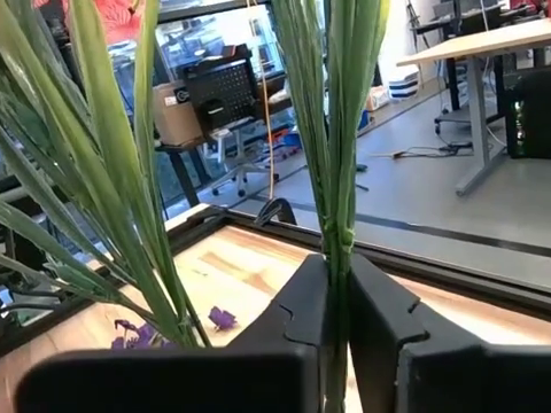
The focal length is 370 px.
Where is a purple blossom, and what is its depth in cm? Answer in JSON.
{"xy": [222, 317], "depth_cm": 41.2}
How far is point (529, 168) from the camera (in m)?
2.433
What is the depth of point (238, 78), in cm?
227.6
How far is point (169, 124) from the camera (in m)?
2.214
